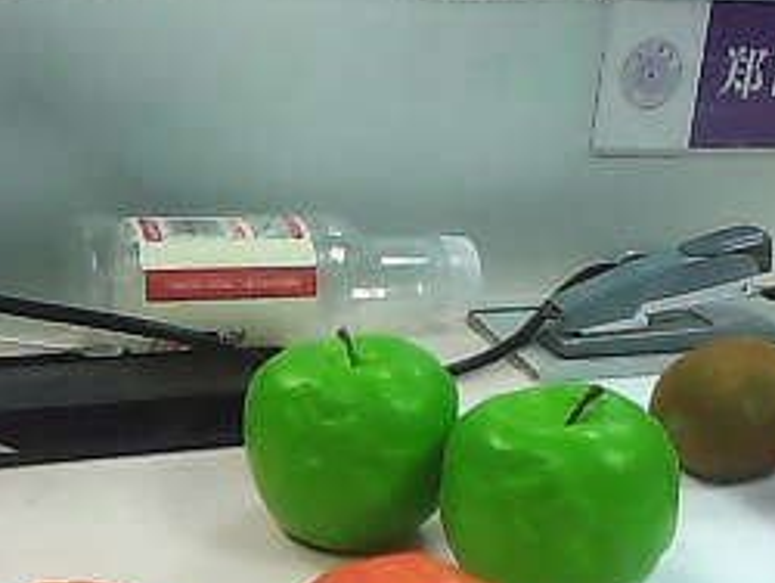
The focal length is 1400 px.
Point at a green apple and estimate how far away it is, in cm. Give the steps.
Pixel: (562, 476)
Endpoints: (463, 422), (656, 562)
Span in the image = √((656 - 463)² + (562 - 422)²) = 238 px
Actual span ≈ 7.8 cm
Depth = focal length · actual span / span in the image = 1400 · 7.8 / 238 = 45.9 cm
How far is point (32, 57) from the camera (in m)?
0.644
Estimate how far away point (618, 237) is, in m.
0.784
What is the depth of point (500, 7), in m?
0.707
